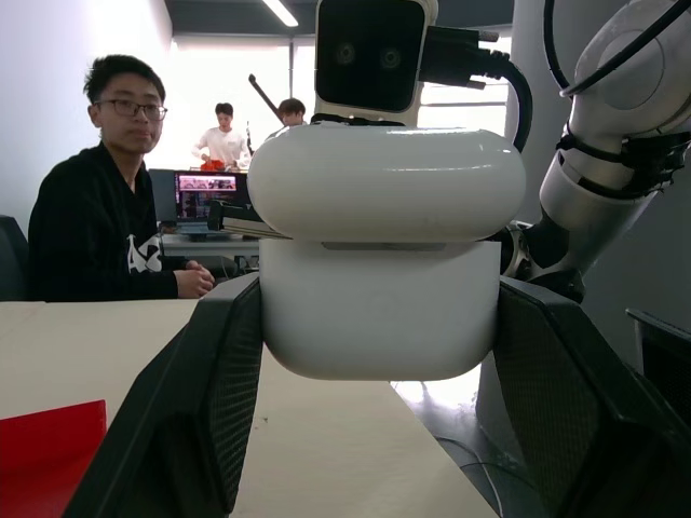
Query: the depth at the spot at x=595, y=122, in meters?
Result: 0.270 m.
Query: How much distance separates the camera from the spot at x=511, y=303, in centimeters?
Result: 8.6 cm.
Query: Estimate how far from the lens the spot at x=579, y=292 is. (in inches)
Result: 13.4 in.
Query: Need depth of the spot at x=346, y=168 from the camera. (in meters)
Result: 0.074 m.
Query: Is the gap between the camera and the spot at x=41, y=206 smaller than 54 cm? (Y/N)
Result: N.
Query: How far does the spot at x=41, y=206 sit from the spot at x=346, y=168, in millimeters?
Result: 1040 mm.
